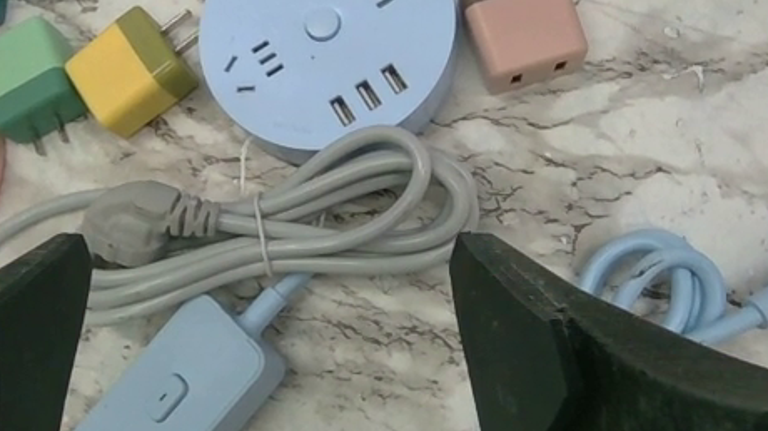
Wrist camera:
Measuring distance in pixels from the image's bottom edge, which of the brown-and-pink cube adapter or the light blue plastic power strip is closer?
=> The light blue plastic power strip
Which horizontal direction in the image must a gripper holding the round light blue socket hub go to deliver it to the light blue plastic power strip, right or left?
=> Left
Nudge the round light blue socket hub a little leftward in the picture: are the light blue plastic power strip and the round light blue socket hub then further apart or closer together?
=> Closer together
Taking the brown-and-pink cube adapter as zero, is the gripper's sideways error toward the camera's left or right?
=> Left
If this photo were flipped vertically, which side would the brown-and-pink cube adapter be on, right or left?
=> Right
